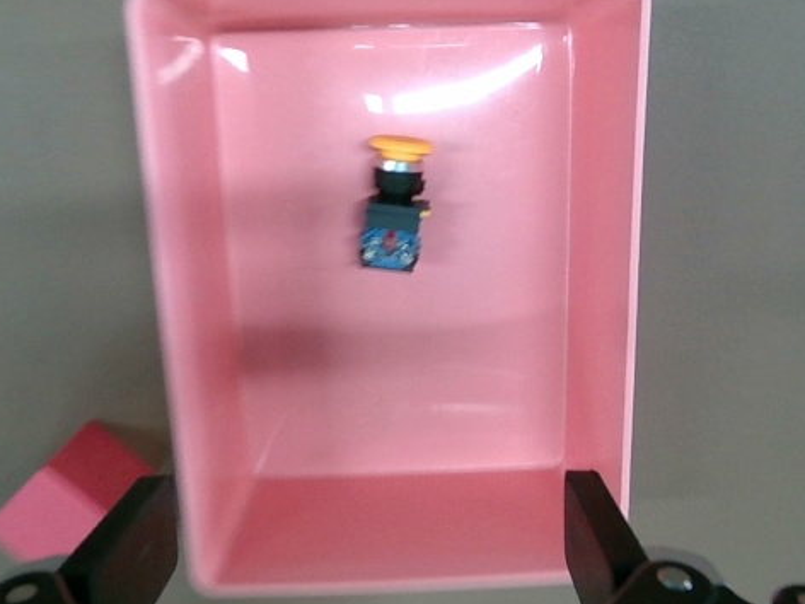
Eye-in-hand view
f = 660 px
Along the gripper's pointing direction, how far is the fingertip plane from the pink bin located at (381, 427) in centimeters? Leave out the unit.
27.5
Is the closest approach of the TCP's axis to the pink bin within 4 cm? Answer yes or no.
no
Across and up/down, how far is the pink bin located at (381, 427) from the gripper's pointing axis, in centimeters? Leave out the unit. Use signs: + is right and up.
[-0.8, -9.8]
